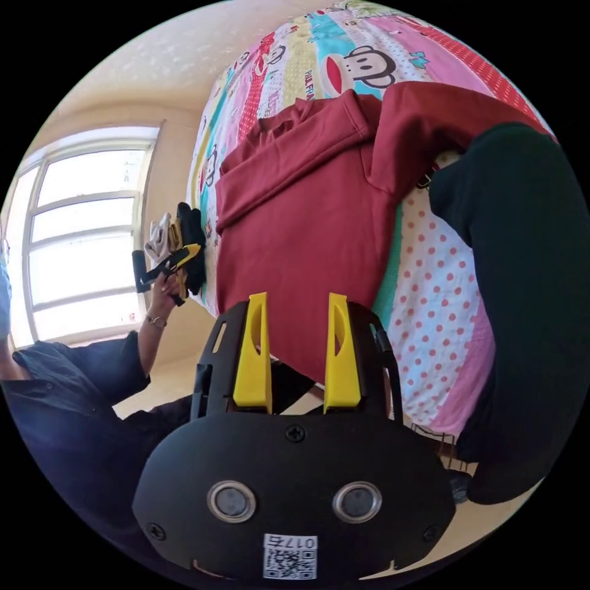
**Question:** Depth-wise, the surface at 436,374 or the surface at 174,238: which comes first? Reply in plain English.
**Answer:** The surface at 436,374 is nearer the lens.

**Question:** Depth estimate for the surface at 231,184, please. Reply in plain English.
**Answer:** Approximately 32.9 cm.

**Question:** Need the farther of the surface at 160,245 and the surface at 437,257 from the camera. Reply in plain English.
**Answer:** The surface at 160,245 is further away.

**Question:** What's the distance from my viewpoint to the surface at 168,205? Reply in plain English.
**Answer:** Its depth is about 88.8 cm.

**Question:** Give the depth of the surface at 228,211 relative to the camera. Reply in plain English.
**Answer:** About 35.6 cm.

